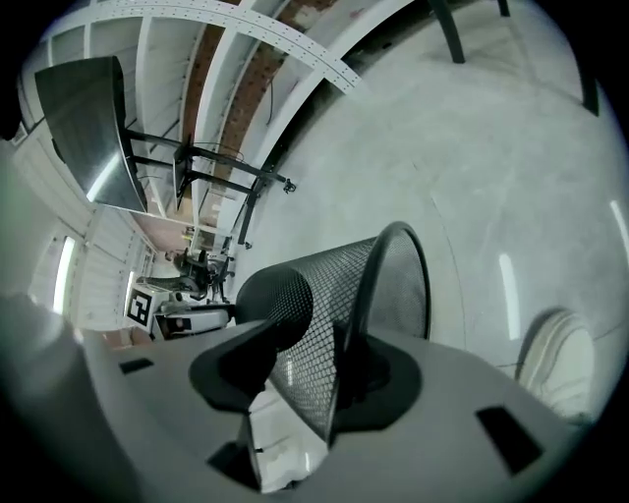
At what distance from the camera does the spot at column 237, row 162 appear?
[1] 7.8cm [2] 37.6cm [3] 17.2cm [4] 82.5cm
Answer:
[4] 82.5cm
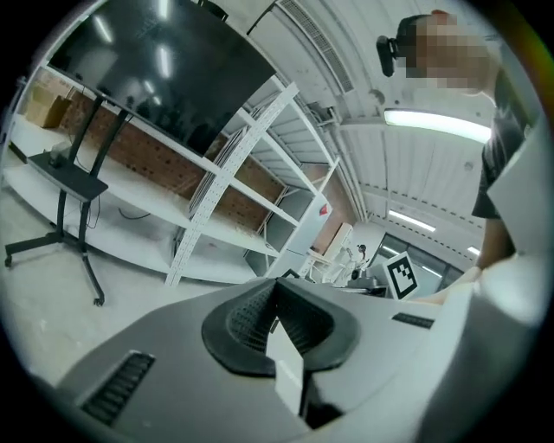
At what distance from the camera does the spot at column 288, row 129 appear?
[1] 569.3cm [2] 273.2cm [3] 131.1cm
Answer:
[3] 131.1cm
